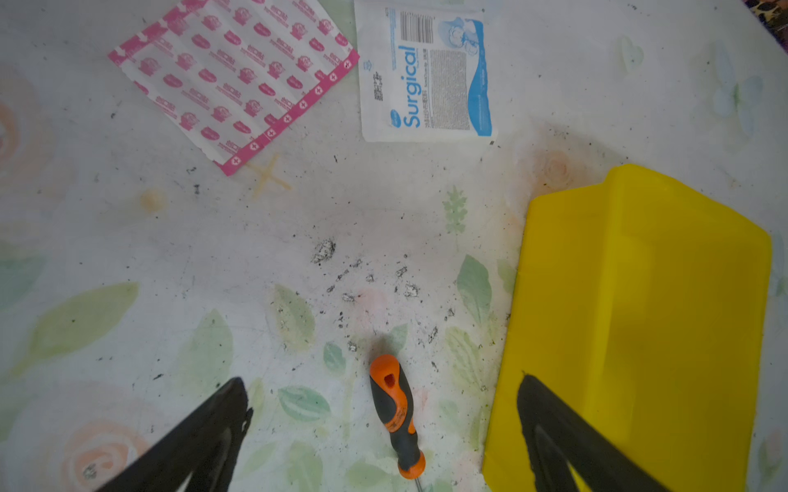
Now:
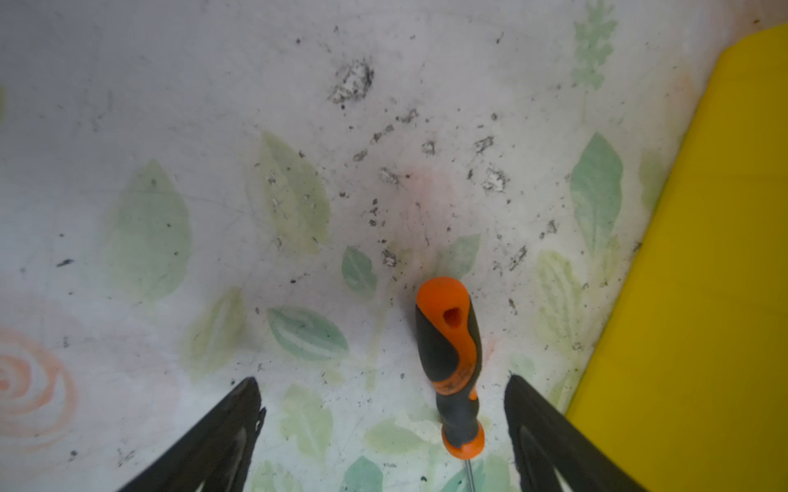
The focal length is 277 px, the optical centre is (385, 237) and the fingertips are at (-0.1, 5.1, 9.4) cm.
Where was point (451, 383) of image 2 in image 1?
[394, 422]
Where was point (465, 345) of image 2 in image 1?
[399, 397]
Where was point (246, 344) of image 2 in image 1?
[264, 415]
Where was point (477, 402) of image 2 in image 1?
[416, 435]
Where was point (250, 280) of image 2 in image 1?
[267, 372]
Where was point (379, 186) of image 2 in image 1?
[343, 304]
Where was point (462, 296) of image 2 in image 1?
[395, 366]
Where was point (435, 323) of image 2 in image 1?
[380, 385]
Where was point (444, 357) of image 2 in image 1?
[387, 406]
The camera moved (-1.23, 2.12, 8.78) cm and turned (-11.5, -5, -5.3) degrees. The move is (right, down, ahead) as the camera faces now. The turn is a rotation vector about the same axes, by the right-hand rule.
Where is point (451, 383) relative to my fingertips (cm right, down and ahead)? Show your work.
Match in image 1: (394, 422)
Lens distortion: small
Without the rotation = (394, 422) rotated by (11.5, 5, 5.3) degrees = (403, 352)
Disparity in x = 403 - 451 = -48 px
Pixels from centre = 403 - 385 = 18 px
Depth = (focal length × move right - pixels from centre × move ahead) / disparity = (277 × (-1.23) - 18 × 8.78) / (-48) = (-340.71 - 158.04) / (-48) = -498.75 / (-48) = 10.4 cm
Right of the camera ≈ 2.5 cm
Down from the camera ≈ 5.1 cm
From the fingertips = (right, down, depth) - fingertips = (2.5, 5.1, 10.4) - (-0.1, 5.1, 9.4) = (2.6, 0.0, 1.0) cm
Between the fingers? maybe
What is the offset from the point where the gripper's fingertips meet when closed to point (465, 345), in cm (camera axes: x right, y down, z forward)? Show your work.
Match in image 1: (399, 397)
Lens distortion: small
Without the rotation = (399, 397) rotated by (11.5, 5, 5.3) degrees = (410, 332)
Disparity in x = 410 - 465 = -55 px
Pixels from centre = 410 - 385 = 25 px
Depth = (focal length × move right - pixels from centre × move ahead) / disparity = (277 × (-1.23) - 25 × 8.78) / (-55) = (-340.71 - 219.5) / (-55) = -560.21 / (-55) = 10.2 cm
Right of the camera ≈ 3.0 cm
Down from the camera ≈ 3.7 cm
From the fingertips = (right, down, depth) - fingertips = (3.0, 3.7, 10.2) - (-0.1, 5.1, 9.4) = (3.1, -1.4, 0.8) cm
Between the fingers? maybe
